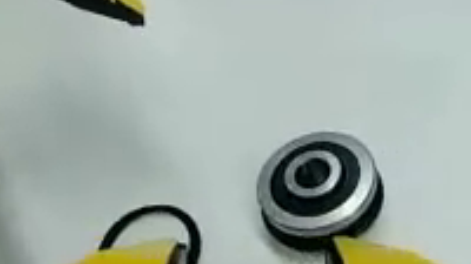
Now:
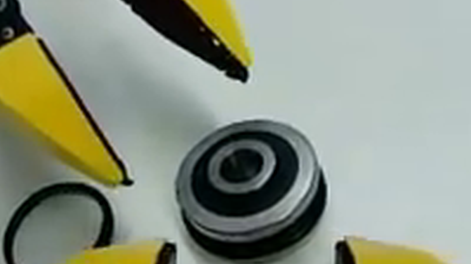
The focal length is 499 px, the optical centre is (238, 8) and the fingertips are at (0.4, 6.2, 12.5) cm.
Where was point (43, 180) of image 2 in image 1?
[126, 206]
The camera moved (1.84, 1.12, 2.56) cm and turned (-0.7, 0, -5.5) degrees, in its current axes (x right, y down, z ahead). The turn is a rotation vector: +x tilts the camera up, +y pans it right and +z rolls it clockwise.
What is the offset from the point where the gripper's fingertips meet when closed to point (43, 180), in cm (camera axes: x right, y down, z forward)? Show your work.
Same point in image 1: (126, 206)
Lens distortion: too large to triangulate
Depth by eye: about 17.5 cm
Right of the camera: about -7.6 cm
Down from the camera: about 6.7 cm
From the fingertips = (right, down, depth) - fingertips = (-7.6, 6.7, 17.5) - (0.4, 6.2, 12.5) = (-8.0, 0.5, 5.0) cm
Would the fingertips close on that exact spot? no
